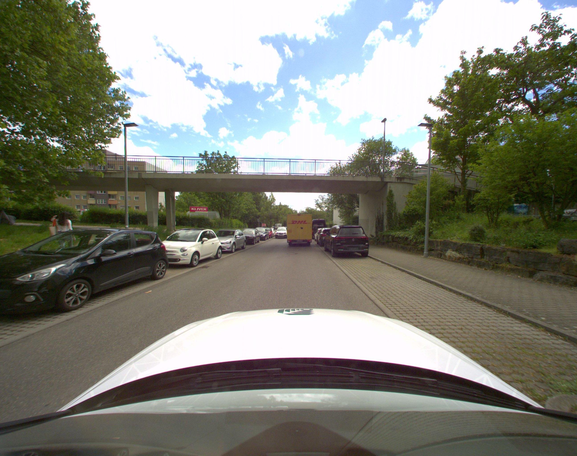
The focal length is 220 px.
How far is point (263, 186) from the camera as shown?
17.4 meters

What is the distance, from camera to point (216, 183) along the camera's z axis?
16.6 metres

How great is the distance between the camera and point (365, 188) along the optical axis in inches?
717

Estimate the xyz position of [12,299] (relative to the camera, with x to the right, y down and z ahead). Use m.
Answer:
(-4.55, 1.17, 3.51)

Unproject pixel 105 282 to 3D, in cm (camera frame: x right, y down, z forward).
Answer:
(-404, 118, 466)

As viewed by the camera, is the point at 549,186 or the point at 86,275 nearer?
the point at 86,275

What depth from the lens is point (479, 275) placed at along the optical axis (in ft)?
20.4

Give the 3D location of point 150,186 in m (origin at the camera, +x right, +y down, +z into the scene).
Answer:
(-10.86, -3.00, 16.46)

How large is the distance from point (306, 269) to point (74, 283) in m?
5.99

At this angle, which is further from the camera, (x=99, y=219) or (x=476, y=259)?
(x=99, y=219)

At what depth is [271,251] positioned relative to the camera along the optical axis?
580 inches

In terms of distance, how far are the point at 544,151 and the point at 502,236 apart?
3.03 meters

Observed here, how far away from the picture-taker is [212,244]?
33.2 ft

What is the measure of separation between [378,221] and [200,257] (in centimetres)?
1497

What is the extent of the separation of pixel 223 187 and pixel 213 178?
127 cm

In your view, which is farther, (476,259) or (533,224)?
(533,224)

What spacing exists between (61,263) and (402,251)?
13875 millimetres

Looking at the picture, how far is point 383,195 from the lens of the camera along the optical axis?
59.2 feet

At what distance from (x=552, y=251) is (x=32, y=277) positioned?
11285 mm

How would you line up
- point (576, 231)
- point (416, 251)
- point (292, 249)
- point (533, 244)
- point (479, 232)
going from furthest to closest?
point (292, 249) > point (416, 251) > point (479, 232) > point (533, 244) > point (576, 231)

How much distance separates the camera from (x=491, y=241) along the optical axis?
767cm

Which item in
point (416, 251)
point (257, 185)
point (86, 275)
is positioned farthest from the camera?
point (257, 185)

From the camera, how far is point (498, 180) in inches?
295
